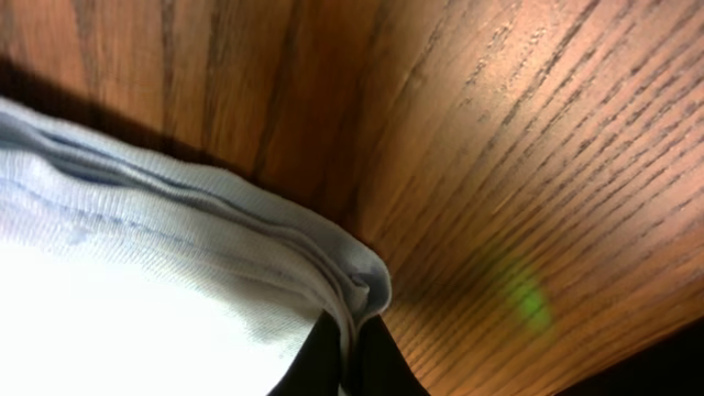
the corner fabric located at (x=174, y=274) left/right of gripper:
left
